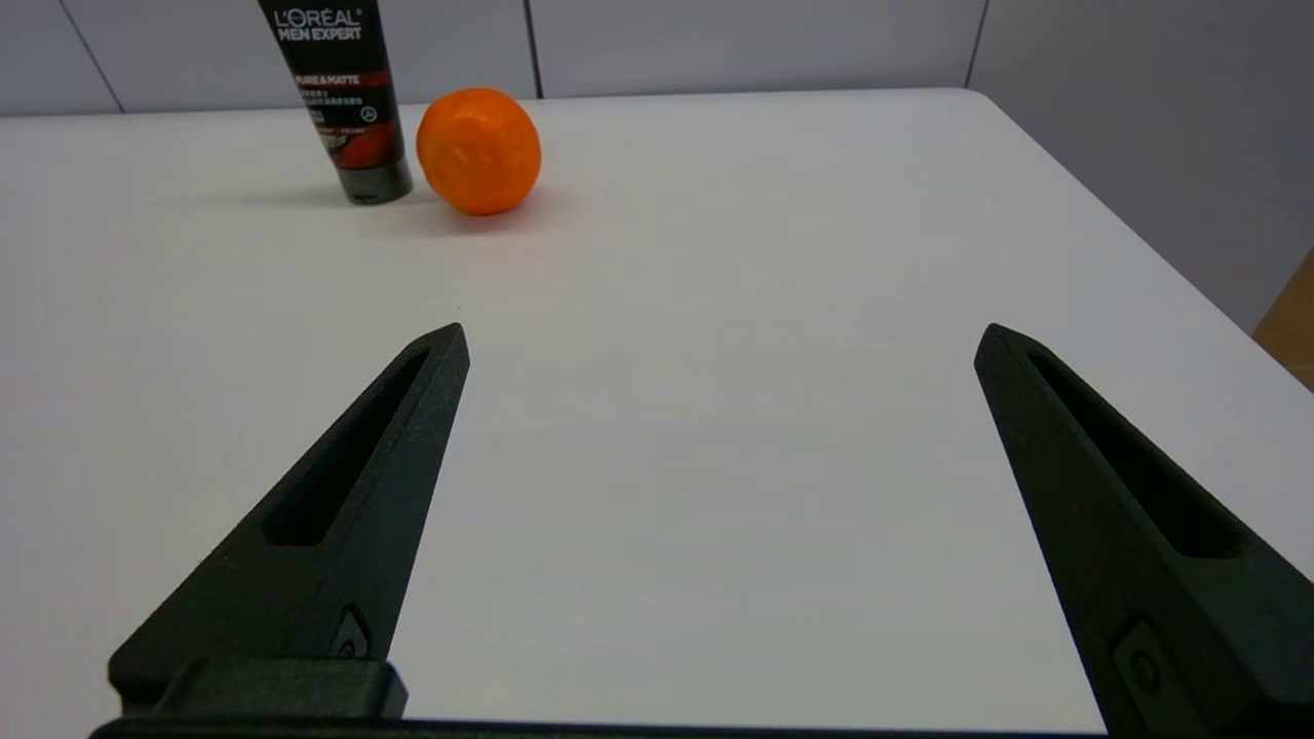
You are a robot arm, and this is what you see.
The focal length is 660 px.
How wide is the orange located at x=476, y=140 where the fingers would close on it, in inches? About 2.9 inches
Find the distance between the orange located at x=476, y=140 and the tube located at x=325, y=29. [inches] About 4.4 inches
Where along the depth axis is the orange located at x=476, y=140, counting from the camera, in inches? About 15.2 inches
